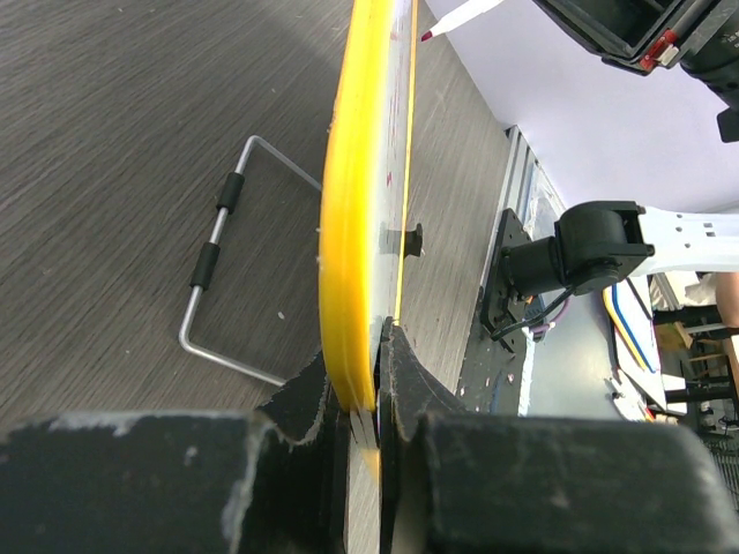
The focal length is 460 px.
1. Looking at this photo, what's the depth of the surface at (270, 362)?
27.3cm
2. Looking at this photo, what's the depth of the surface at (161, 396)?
22.1cm
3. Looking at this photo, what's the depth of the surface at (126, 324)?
21.7cm
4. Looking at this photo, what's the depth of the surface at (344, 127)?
7.4cm
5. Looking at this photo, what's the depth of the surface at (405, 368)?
10.2cm
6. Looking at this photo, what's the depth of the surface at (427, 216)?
45.3cm
